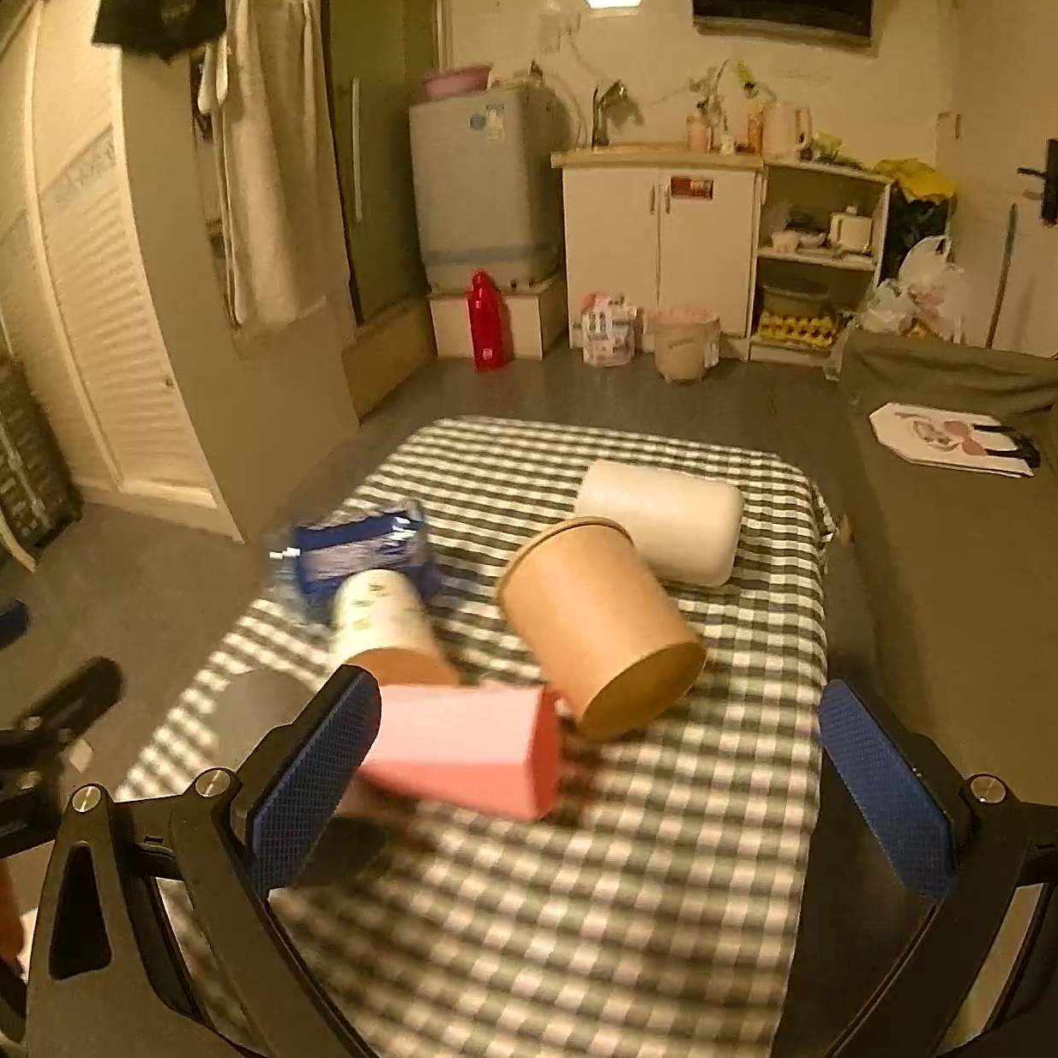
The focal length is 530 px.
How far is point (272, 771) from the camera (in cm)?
6.6
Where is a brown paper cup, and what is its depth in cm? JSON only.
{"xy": [610, 638], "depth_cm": 23.1}
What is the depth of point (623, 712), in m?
0.244
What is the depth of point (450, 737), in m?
0.206
